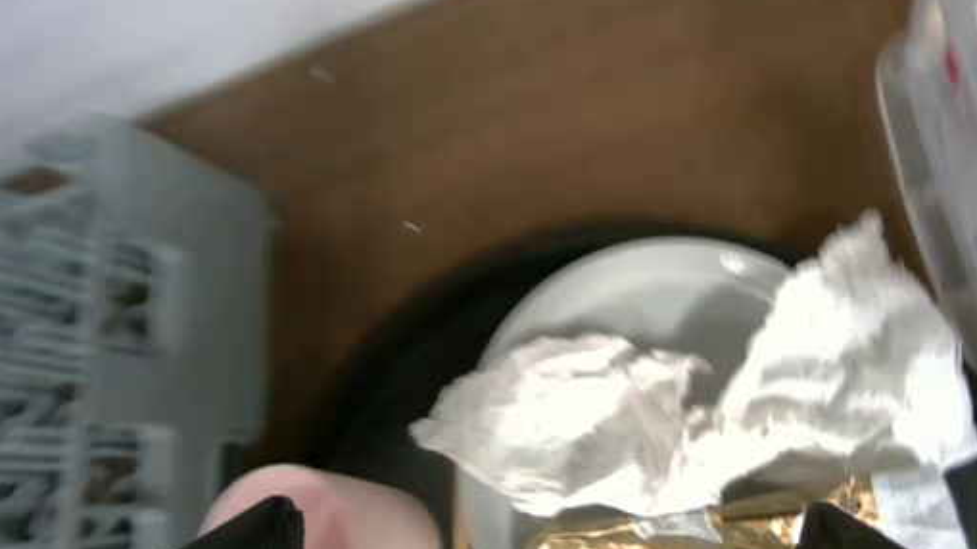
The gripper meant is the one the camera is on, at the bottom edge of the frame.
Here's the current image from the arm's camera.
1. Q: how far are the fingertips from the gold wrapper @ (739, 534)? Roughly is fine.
My estimate: 15 centimeters.
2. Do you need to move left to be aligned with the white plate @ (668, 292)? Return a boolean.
False
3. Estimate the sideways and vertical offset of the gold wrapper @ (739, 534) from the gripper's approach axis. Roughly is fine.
Move 7 centimeters right and 10 centimeters down.
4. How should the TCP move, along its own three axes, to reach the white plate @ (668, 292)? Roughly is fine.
Move the gripper 6 centimeters right, 5 centimeters down and 20 centimeters forward.
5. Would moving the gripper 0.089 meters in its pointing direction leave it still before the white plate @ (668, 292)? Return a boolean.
True
